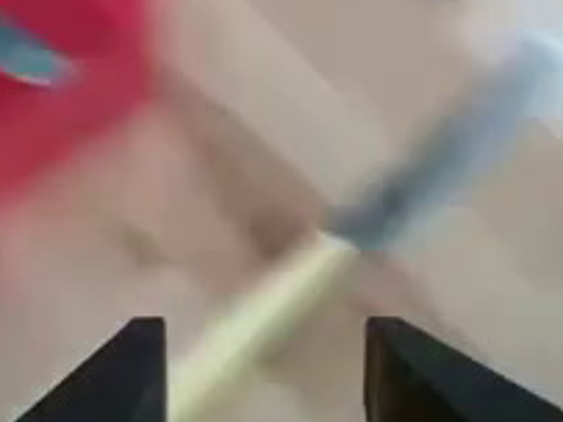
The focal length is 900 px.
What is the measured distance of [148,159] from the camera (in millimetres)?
328

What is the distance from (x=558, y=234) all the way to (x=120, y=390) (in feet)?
0.846

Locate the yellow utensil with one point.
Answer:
(273,317)

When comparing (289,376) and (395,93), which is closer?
(289,376)

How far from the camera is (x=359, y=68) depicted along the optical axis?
0.335 m

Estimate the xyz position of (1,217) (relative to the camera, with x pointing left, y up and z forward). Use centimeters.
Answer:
(10.3, -0.2, 32.4)

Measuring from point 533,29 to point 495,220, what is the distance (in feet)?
0.243

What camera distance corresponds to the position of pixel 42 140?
0.993 feet

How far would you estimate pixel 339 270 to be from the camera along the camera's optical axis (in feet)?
1.033

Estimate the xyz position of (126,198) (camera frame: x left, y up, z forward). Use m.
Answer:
(0.057, 0.005, 0.324)

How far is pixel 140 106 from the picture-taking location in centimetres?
32.9

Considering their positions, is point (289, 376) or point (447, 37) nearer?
point (289, 376)

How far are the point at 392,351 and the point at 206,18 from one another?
262 mm

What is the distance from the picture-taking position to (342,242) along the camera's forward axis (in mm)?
314

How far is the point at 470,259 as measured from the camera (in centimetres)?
31.4

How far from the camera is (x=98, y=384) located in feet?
0.273

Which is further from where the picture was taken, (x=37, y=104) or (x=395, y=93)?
(x=395, y=93)

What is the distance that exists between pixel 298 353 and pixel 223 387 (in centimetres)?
2.8
